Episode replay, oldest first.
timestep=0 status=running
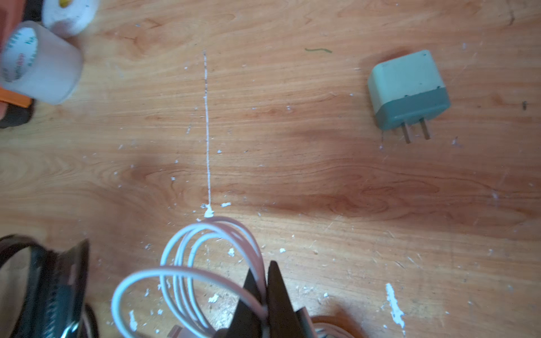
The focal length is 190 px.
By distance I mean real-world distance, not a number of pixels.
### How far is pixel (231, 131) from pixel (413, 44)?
18.2 cm

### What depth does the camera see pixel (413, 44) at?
16.5 cm

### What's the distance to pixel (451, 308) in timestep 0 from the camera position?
13.5 cm

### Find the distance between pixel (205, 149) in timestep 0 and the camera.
21.0 cm

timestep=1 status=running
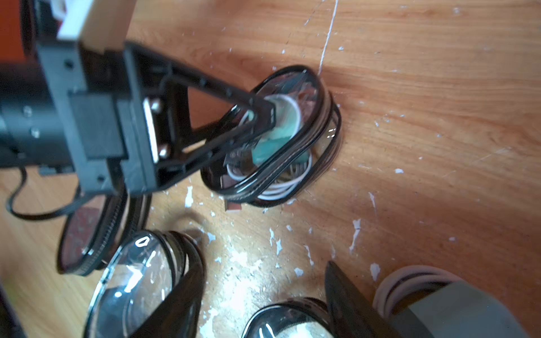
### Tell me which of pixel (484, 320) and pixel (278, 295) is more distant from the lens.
Pixel (278, 295)

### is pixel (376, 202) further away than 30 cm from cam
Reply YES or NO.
NO

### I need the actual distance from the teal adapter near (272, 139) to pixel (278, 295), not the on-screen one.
11.0 cm

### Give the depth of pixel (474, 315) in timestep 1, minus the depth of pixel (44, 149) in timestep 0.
-20.5 cm

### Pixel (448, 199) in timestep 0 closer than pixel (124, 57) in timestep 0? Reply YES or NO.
YES

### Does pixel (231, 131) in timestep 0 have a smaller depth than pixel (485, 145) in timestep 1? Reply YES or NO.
NO

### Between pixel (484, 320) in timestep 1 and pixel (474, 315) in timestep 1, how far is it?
0.3 cm

